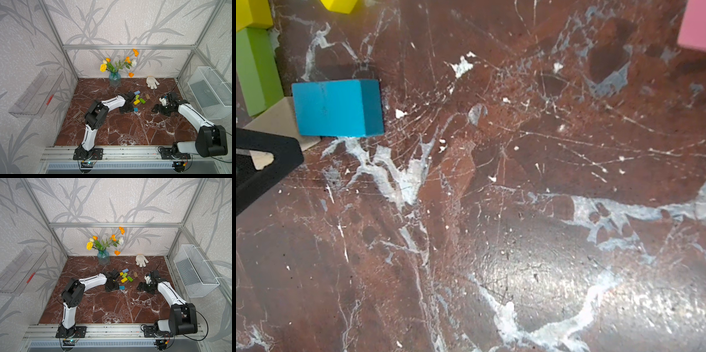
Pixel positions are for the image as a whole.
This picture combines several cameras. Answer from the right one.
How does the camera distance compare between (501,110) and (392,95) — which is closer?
(501,110)

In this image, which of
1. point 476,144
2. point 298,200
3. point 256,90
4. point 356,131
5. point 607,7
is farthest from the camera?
point 298,200

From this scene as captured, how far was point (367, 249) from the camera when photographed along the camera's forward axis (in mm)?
264

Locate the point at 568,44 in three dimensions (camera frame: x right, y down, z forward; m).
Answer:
(0.043, -0.053, 0.158)

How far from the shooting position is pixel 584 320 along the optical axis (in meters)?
0.178

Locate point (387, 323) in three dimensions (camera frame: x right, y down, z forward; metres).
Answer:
(-0.054, 0.094, 0.268)

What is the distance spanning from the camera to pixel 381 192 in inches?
9.66

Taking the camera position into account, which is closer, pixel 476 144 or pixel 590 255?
pixel 590 255

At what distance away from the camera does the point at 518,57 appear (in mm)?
173

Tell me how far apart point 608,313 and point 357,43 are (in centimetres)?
19.5

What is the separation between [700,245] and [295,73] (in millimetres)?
261

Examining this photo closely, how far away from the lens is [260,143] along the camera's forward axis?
23.7 cm

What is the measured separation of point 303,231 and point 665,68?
270 millimetres

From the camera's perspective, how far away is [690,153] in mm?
136

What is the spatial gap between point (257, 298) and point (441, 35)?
0.956ft

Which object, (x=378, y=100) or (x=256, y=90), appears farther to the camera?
(x=256, y=90)

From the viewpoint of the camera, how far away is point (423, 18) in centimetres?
20.1

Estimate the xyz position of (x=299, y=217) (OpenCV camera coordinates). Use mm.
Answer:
(-122, 28, 302)

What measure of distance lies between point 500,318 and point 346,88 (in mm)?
147

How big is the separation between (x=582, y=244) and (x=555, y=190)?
0.088 ft

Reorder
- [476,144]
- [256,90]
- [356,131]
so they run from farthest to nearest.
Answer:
1. [256,90]
2. [356,131]
3. [476,144]

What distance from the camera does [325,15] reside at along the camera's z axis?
0.799ft

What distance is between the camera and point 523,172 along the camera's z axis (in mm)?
183
